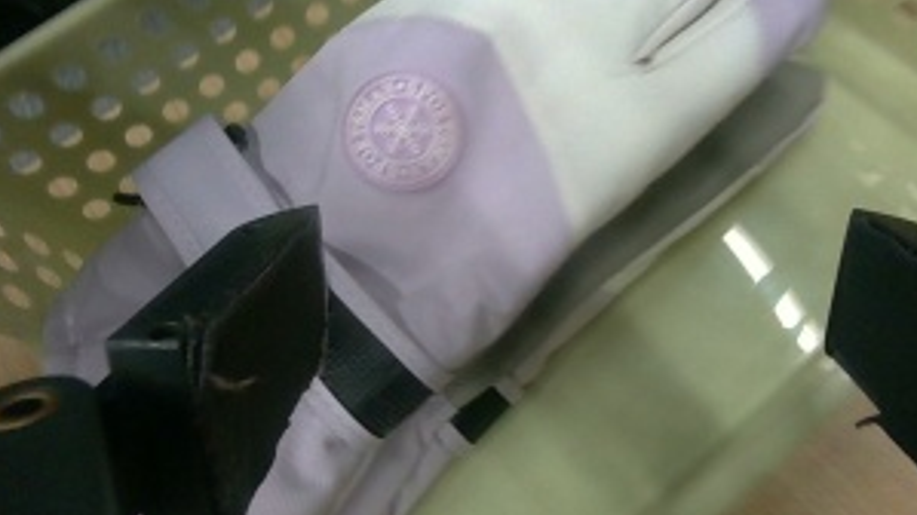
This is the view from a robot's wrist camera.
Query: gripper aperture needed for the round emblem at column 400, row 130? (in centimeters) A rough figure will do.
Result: 3 centimeters
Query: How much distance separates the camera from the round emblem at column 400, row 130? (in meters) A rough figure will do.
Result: 0.16 meters
